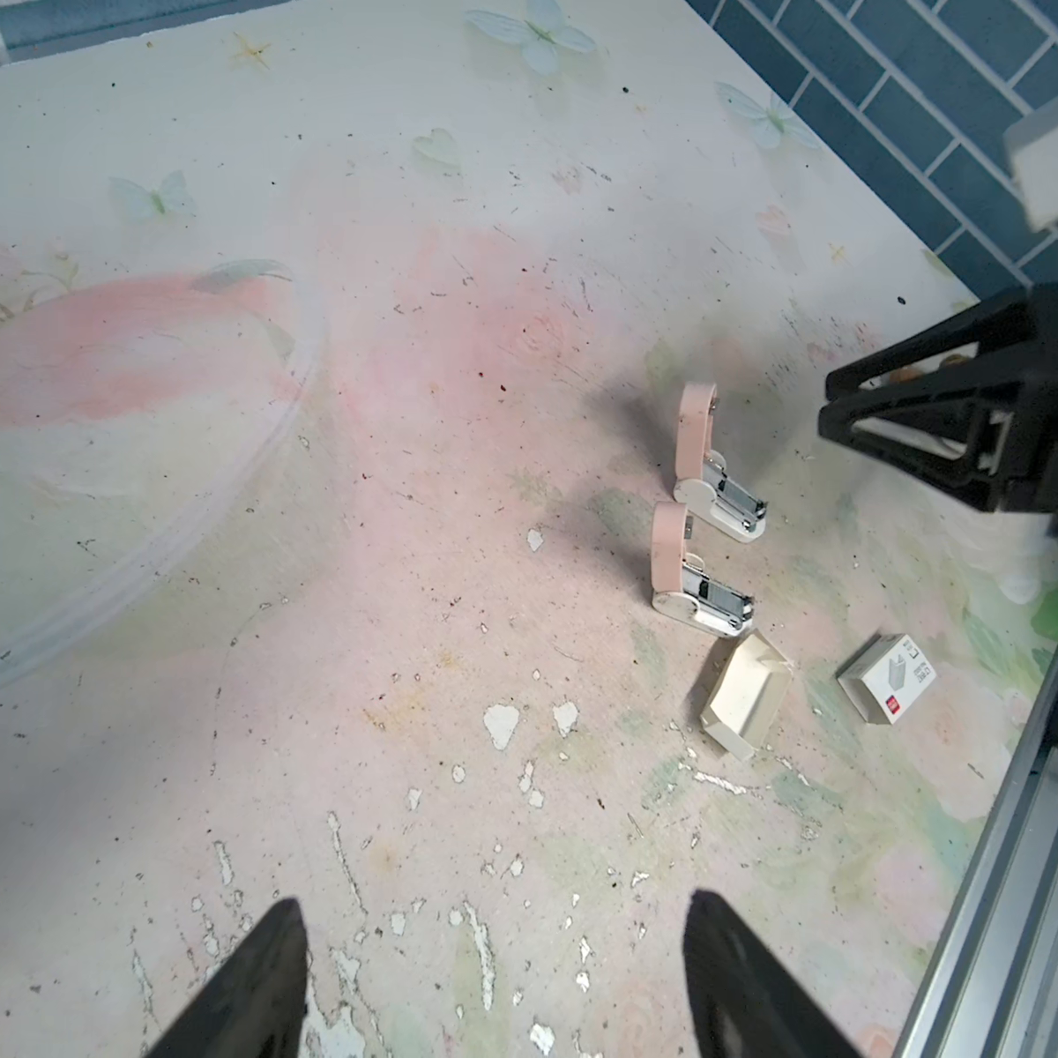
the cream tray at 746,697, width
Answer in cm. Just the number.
3.9
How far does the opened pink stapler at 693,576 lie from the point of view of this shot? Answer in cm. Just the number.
33.3
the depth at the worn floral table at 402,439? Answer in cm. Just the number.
33.7
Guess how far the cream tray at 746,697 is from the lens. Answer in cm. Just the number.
33.1
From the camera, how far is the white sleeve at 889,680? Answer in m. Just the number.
0.358
